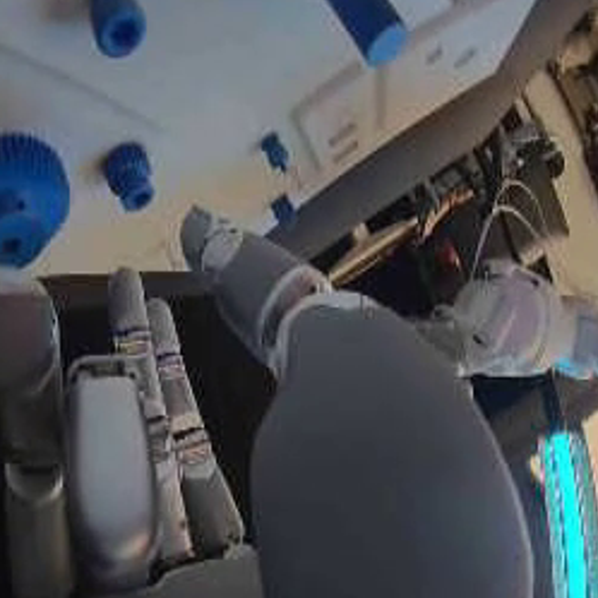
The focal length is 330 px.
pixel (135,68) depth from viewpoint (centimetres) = 10.6
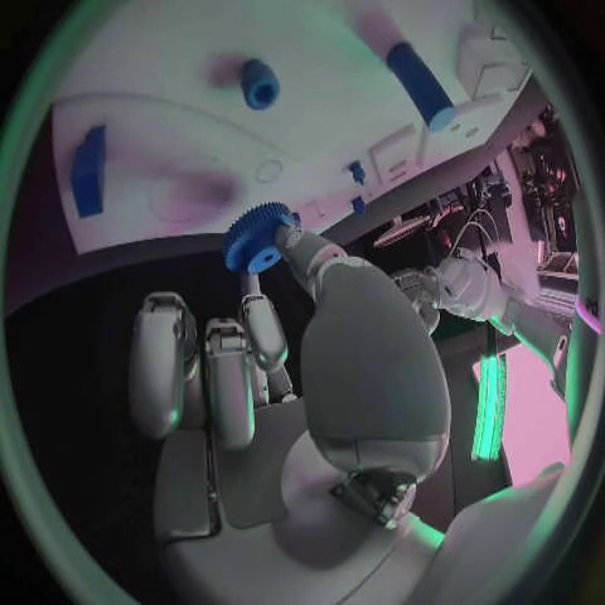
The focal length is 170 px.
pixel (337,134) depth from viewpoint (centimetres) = 11.1
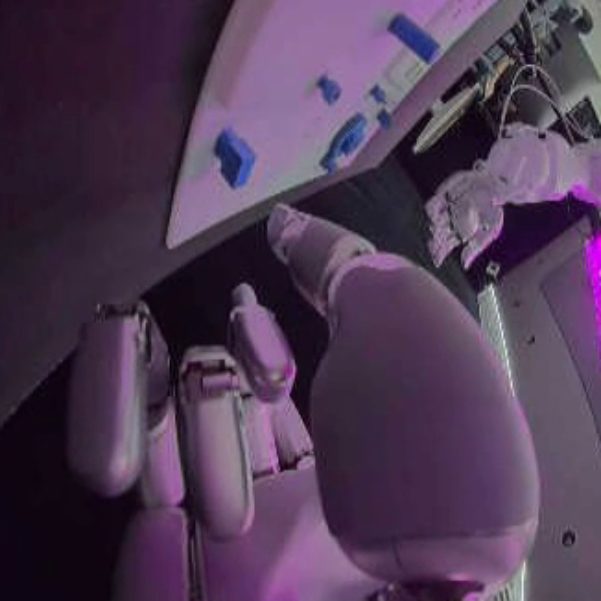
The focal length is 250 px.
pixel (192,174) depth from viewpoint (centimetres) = 15.4
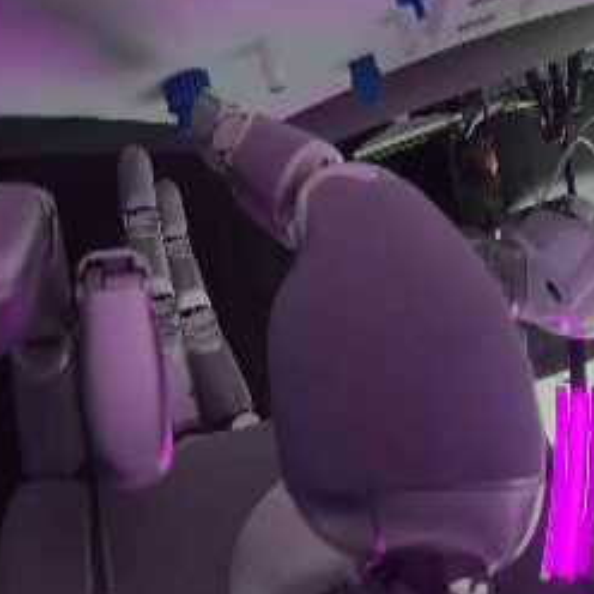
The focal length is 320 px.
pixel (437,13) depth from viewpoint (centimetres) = 13.8
